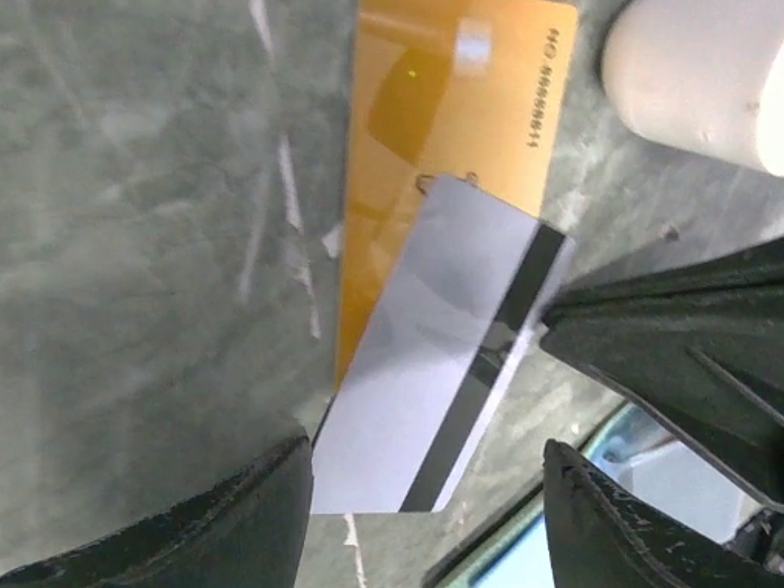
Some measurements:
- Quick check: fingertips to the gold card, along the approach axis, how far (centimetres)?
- 4.9 centimetres
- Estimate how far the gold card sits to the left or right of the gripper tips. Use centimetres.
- 0.8 centimetres right
